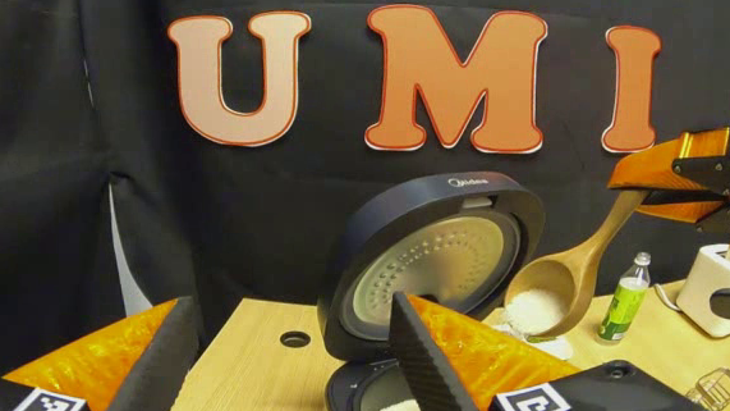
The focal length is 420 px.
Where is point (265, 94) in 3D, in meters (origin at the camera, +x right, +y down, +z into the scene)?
(-0.193, -0.245, 0.751)

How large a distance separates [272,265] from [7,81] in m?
0.716

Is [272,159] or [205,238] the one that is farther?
[205,238]

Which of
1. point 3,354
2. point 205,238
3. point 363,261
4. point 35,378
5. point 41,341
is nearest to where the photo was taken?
point 35,378

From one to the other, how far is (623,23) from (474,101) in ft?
1.385

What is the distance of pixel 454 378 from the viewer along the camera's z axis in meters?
0.103

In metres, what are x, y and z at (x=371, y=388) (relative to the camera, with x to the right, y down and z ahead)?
(0.016, 0.221, 0.396)

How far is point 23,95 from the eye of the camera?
0.551 meters

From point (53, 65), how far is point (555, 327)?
0.970 metres

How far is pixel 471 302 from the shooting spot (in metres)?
0.449

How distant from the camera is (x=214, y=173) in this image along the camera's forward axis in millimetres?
842

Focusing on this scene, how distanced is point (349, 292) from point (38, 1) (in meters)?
0.868

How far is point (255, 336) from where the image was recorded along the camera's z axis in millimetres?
725

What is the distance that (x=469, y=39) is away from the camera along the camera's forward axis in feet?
2.282

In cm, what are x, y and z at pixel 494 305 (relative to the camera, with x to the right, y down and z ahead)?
(15.1, 13.5, 44.9)

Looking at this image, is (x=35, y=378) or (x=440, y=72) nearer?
(x=35, y=378)

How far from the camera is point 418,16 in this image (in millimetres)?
679

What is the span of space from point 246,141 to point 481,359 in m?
0.762

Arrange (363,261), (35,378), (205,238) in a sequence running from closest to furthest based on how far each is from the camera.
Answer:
1. (35,378)
2. (363,261)
3. (205,238)

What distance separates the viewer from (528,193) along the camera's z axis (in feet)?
1.127

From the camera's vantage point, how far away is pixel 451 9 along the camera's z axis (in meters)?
0.677

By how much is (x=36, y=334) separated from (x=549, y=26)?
125.0 cm

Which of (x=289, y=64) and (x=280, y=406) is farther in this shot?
(x=289, y=64)
